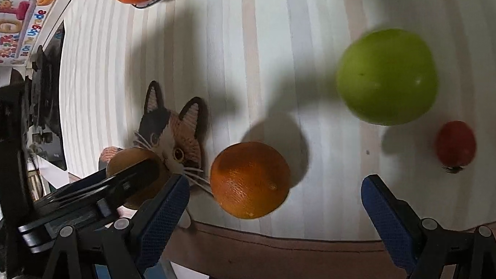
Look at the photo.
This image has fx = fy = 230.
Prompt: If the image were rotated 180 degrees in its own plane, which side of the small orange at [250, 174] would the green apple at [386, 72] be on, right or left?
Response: left

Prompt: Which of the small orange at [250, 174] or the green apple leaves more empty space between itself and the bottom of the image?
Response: the green apple

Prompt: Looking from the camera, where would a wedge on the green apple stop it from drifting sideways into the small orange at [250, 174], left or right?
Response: left

